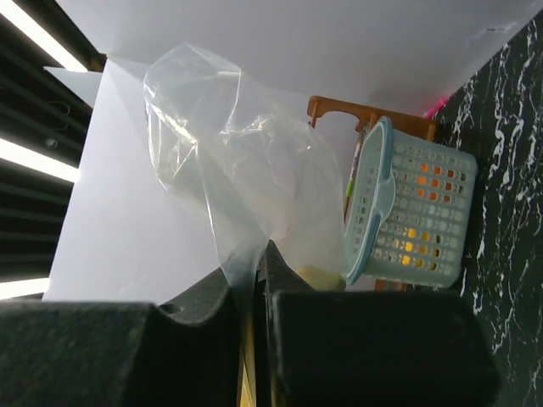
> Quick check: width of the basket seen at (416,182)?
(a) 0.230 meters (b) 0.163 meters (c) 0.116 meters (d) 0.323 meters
(a) 0.230 meters
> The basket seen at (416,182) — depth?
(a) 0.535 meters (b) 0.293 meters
(a) 0.535 meters
